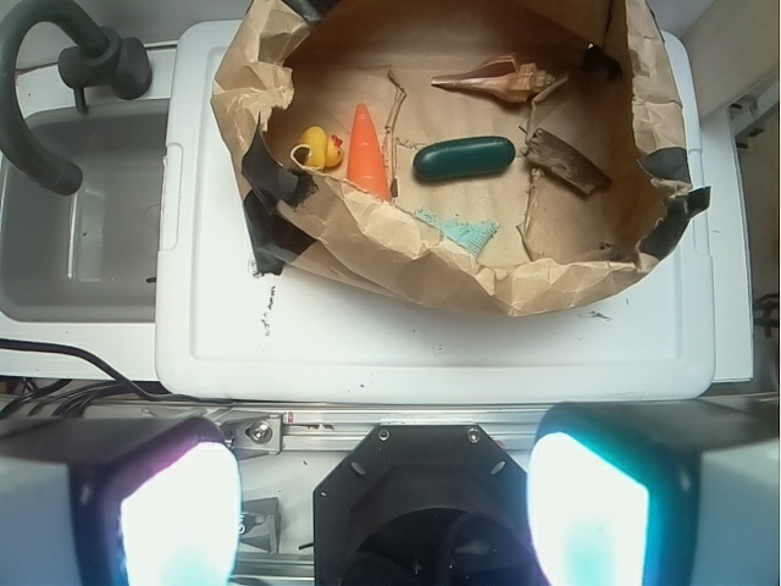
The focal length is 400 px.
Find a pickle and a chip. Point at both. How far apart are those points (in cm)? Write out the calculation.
Pickle: at (464, 159), depth ~ 28.2 cm
Chip: at (568, 161), depth ~ 28.0 cm
Difference across the image ~ 7.4 cm
Depth difference = 28.2 - 28.0 = 0.2 cm
Total distance = sqrt(difference across the image**2 + depth difference**2) = sqrt(7.4**2 + 0.2**2) = 7.4 cm
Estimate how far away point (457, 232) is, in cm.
28.9
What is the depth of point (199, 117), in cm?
30.7
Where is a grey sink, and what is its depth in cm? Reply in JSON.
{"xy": [75, 232], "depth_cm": 31.1}
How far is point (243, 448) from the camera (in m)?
0.29
